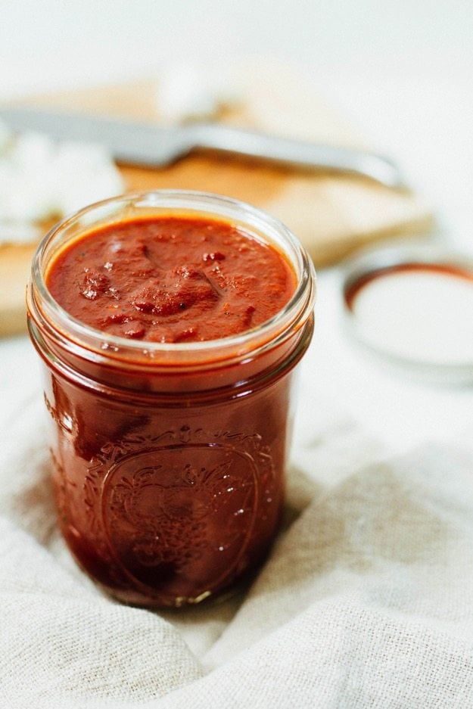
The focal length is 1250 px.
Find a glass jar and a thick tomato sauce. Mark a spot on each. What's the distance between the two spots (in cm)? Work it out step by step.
Glass jar: pixel (169, 424), depth ≈ 31.0 cm
Thick tomato sauce: pixel (171, 279), depth ≈ 32.5 cm
Offset across the image ≈ 3.7 cm
Depth offset = 32.5 − 31.0 = 1.5 cm
Distance = √(offset across the image² + depth offset²) = √(3.7² + 1.5²) = 4.0 cm
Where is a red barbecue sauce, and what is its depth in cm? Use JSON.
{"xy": [166, 424], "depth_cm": 31.0}
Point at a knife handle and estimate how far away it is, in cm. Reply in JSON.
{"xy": [294, 152], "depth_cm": 54.9}
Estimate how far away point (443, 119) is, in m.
0.661
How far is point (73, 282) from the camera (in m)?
0.328
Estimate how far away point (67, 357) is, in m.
0.312
